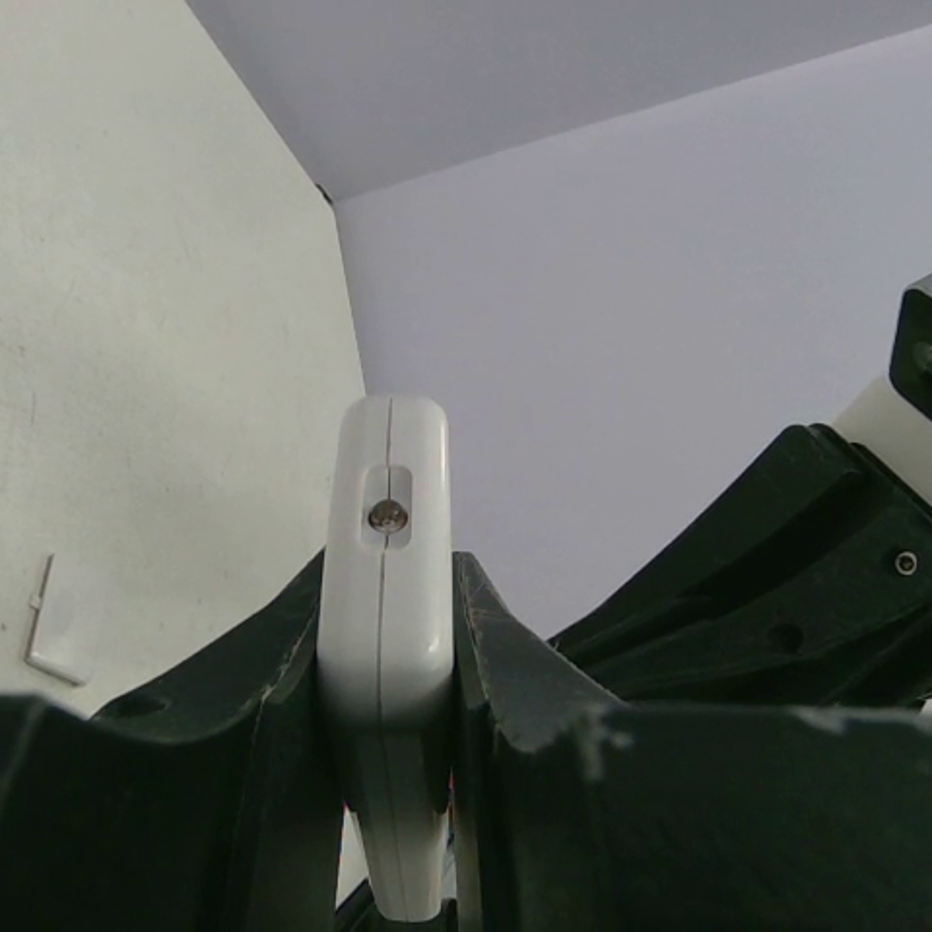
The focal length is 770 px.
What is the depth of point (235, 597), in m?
0.469
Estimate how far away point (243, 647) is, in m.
0.092
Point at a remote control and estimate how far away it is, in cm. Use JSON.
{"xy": [387, 486], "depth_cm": 10.5}
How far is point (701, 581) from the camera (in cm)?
20.9
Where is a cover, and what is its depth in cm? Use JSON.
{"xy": [65, 626], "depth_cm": 31.6}
